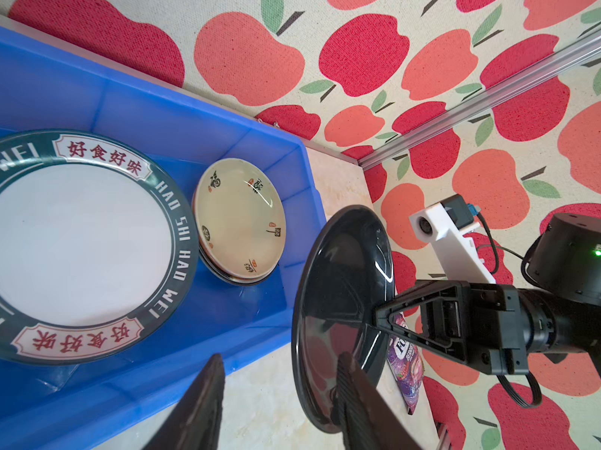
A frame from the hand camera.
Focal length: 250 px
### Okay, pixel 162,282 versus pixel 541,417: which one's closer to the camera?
Pretty sure it's pixel 162,282.

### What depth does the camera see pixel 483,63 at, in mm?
554 mm, roughly.

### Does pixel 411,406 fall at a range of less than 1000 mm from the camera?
Yes

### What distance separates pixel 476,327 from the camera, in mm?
I'd estimate 233 mm.

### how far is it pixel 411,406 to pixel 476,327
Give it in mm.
It's about 459 mm.

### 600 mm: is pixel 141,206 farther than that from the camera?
No

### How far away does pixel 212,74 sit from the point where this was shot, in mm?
Pixel 212,74 sits about 380 mm away.

